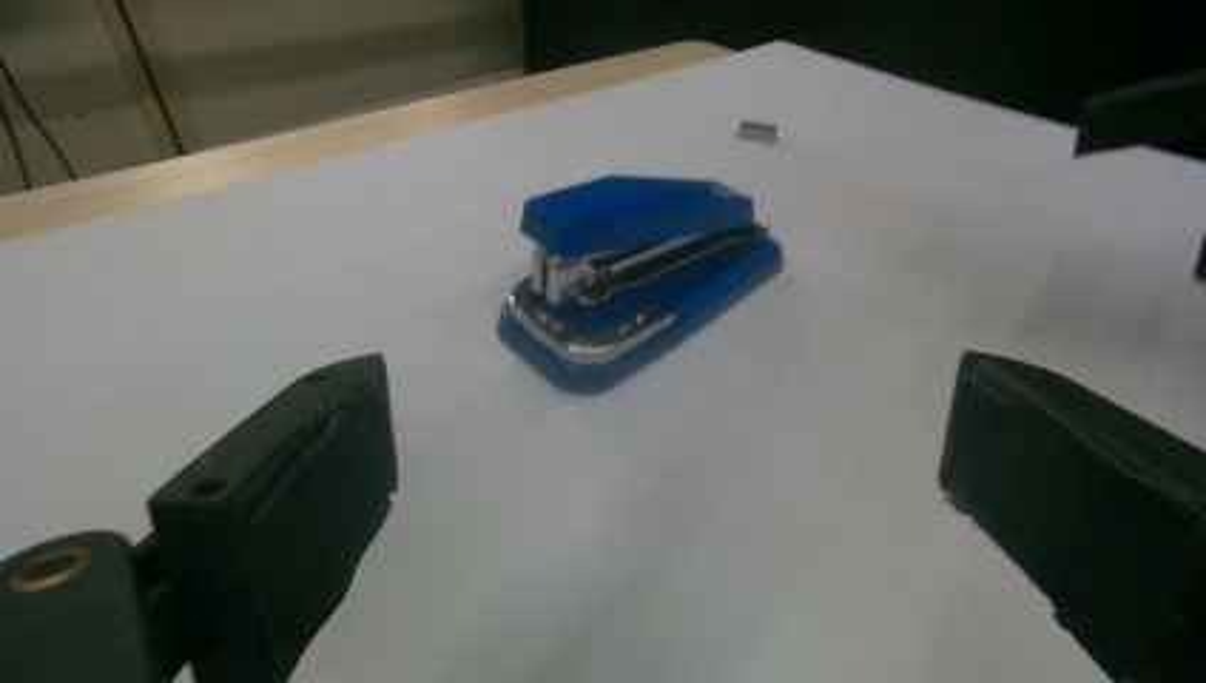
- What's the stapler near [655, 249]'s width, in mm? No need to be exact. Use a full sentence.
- The breadth of the stapler near [655, 249] is about 70 millimetres.
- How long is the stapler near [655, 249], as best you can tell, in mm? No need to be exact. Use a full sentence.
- Along its longest axis, the stapler near [655, 249] measures 112 millimetres.
